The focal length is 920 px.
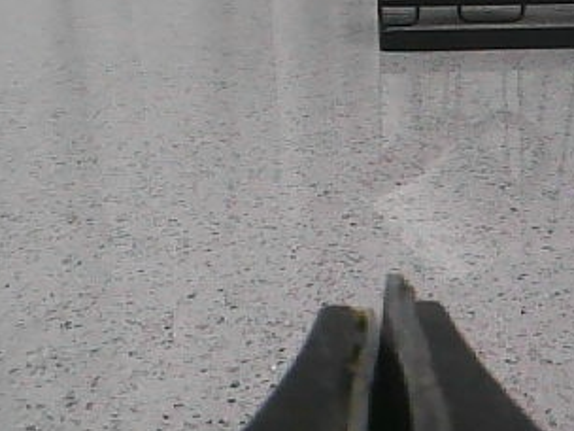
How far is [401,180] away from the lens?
1.318ft

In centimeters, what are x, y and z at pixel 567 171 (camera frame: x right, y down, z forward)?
(12.4, -1.9, 40.2)

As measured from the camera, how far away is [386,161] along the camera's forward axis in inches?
16.64

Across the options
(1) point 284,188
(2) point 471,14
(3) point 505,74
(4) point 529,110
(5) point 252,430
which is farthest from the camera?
(2) point 471,14

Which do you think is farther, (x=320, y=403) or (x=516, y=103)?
(x=516, y=103)

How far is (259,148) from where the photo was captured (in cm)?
44.6

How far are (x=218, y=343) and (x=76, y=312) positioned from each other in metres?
0.054

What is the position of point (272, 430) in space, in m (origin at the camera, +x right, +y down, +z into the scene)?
(-0.001, 0.020, 0.088)

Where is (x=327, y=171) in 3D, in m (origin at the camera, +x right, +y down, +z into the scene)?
(0.018, -0.020, 0.417)

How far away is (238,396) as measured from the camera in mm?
271

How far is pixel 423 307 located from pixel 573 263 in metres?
0.224

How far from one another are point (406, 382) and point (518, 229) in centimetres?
26.6

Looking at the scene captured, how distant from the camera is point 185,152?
0.449 metres

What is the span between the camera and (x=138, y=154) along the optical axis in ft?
1.475

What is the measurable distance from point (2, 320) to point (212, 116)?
0.659 ft

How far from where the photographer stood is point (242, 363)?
0.285 meters

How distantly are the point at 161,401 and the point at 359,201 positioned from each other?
144 millimetres

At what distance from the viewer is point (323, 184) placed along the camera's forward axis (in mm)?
404

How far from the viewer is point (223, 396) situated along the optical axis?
27.1 centimetres

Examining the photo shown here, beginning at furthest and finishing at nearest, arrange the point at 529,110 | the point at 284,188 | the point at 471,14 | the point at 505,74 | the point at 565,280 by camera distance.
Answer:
the point at 471,14, the point at 505,74, the point at 529,110, the point at 284,188, the point at 565,280

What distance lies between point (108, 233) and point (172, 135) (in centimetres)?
11.0

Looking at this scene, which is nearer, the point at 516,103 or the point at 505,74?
the point at 516,103

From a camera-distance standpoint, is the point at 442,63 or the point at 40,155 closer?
the point at 40,155
